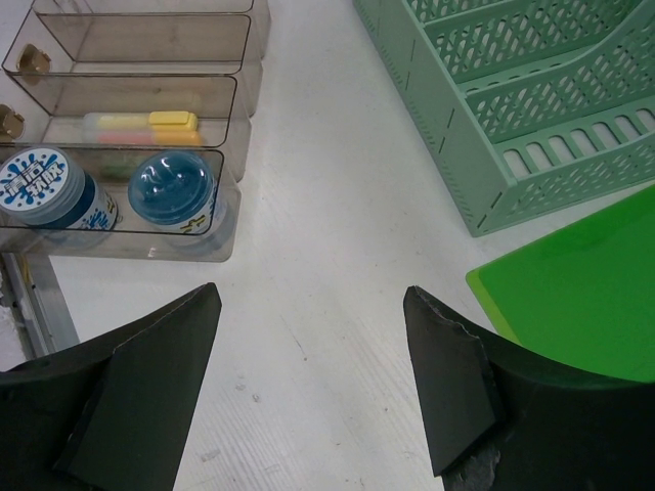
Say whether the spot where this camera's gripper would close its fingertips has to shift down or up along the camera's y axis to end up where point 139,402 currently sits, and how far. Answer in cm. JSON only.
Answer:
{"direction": "down", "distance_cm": 1.7}

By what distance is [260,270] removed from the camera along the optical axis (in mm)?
350

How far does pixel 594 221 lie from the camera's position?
0.351 metres

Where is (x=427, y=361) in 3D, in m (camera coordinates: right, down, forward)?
(0.029, 0.033, 0.118)

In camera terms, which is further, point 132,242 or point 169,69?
point 169,69

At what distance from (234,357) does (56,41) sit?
39.5 centimetres

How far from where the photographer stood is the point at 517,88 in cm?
31.2

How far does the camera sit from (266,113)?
0.416 m

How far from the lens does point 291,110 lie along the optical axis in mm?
416

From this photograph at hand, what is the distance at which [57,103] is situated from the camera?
41.3 cm

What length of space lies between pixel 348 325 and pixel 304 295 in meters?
0.045

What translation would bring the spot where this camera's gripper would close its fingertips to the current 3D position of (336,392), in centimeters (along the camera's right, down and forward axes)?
(1.3, 9.2, 16.0)

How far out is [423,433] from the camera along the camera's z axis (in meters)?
0.295

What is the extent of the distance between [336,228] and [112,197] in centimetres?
21.3

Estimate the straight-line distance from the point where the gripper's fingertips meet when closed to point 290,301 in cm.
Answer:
19.3

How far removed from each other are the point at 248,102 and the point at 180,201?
0.143 m

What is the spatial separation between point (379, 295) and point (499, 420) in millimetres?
267

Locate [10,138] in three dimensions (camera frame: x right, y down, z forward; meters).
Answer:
(-0.305, -0.109, 0.381)

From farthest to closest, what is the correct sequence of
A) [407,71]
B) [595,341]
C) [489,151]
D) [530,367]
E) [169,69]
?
[169,69]
[407,71]
[595,341]
[489,151]
[530,367]

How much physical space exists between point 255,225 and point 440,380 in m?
0.285

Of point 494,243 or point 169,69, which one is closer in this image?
point 494,243

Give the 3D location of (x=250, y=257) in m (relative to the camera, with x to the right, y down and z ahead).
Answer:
(-0.069, 0.005, 0.356)

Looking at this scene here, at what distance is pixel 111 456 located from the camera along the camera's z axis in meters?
0.077

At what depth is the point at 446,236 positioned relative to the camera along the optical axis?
0.353 metres

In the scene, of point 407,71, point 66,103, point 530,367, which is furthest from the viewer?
point 66,103

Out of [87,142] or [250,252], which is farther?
[87,142]

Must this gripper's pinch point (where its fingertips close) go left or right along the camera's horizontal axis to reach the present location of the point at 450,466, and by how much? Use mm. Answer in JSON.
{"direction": "right", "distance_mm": 36}
